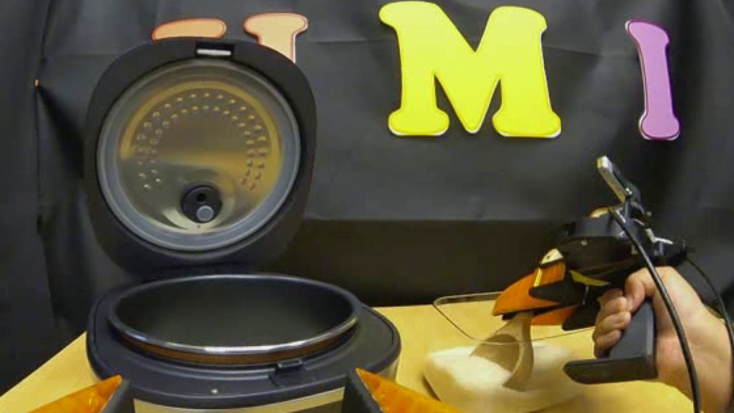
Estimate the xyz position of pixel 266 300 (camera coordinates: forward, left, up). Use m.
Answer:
(0.350, 0.086, -0.096)

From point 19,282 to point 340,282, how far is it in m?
0.62

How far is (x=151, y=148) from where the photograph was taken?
308mm

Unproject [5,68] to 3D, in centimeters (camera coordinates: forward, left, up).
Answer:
(53.0, 66.9, 31.9)

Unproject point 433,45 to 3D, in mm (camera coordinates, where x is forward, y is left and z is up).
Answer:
(668, -131, 310)

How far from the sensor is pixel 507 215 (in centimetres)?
70.2

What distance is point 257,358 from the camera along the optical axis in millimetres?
199

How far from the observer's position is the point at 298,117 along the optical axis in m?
0.36

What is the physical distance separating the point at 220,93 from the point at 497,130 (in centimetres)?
50.6

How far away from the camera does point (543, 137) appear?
26.89 inches

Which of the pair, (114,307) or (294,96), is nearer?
(114,307)

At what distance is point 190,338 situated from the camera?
0.967 ft

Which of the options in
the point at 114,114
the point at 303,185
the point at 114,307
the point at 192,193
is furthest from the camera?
the point at 303,185

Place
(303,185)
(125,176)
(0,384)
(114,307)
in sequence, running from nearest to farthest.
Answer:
1. (114,307)
2. (125,176)
3. (303,185)
4. (0,384)

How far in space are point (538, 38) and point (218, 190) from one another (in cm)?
64.8

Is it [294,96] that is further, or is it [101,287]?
[101,287]

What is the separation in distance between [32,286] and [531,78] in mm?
1044

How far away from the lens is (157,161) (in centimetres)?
31.6

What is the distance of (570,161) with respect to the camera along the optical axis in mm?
687

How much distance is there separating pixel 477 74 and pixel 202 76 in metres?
0.51

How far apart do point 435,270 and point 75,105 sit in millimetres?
759

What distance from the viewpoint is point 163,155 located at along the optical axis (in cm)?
31.7

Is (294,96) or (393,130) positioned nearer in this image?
(294,96)
